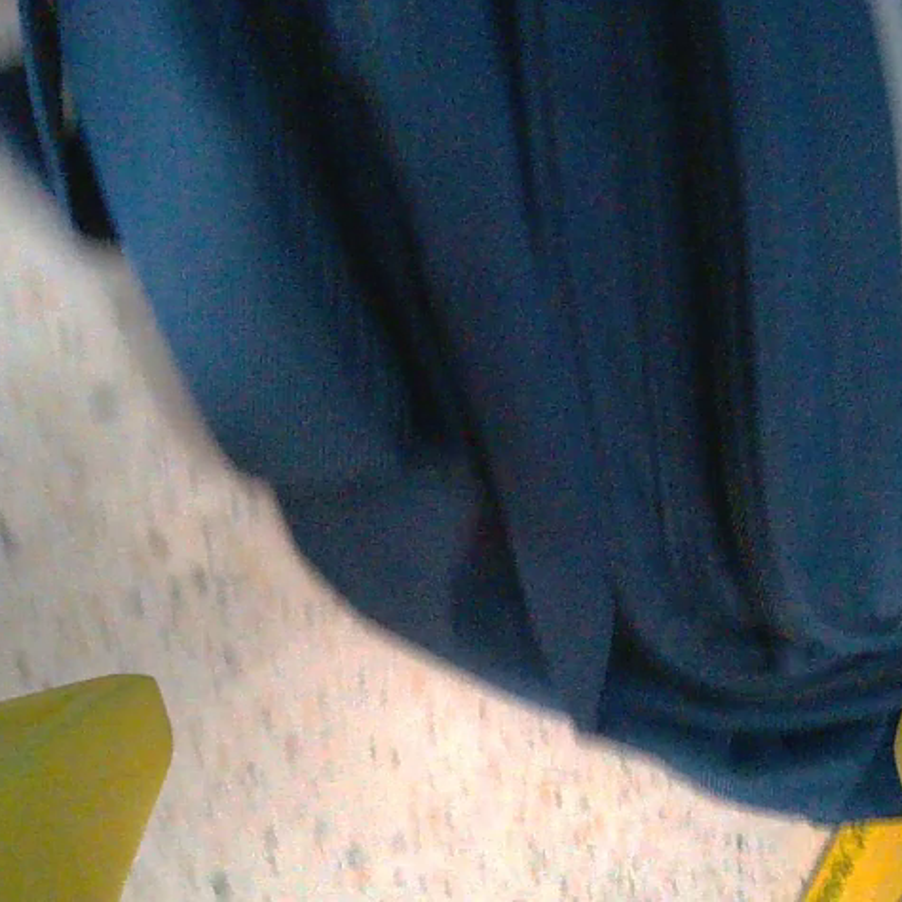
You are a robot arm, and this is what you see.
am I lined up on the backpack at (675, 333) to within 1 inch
no
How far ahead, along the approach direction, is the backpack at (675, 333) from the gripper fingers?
6.7 centimeters.
